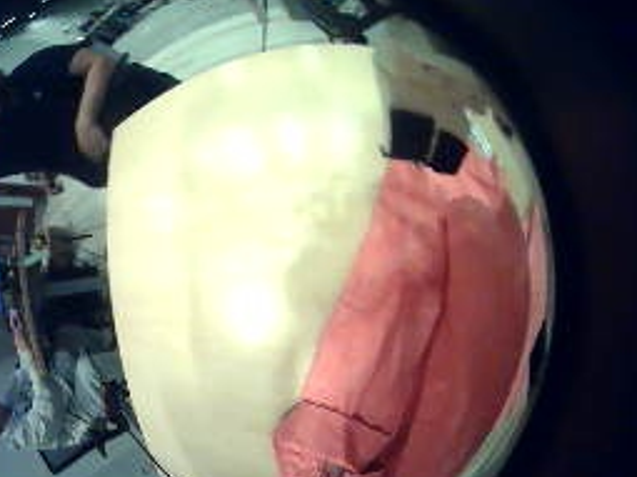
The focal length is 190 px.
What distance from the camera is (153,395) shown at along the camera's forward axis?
12.4 cm

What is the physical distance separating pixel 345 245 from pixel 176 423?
1.023 feet

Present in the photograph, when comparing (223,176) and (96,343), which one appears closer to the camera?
(223,176)

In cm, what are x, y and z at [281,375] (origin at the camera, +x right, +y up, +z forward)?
(-2.2, -12.2, 14.2)

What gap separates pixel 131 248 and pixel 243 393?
0.223m

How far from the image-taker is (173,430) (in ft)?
0.387

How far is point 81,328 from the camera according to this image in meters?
0.393

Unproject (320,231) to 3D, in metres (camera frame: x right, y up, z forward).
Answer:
(0.002, 0.006, 0.157)

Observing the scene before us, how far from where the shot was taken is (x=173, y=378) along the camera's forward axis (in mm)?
132

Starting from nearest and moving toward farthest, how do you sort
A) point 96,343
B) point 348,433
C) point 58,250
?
point 348,433 < point 96,343 < point 58,250

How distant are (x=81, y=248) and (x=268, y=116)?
93.26 inches

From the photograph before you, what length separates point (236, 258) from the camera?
6.00 inches

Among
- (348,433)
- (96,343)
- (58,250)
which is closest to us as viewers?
(348,433)

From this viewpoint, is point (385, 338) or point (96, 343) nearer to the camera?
point (385, 338)

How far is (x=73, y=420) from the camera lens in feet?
0.095

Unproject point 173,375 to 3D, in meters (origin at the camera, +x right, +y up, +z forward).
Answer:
(-0.154, -0.163, 0.132)

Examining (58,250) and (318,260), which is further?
(58,250)

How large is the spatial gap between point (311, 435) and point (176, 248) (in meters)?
0.222

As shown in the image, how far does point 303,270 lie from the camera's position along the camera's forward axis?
6.04 inches

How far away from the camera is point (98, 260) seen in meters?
0.853

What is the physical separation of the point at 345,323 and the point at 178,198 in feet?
0.639

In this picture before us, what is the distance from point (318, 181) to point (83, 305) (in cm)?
200.9

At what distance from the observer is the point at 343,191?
16.2 cm
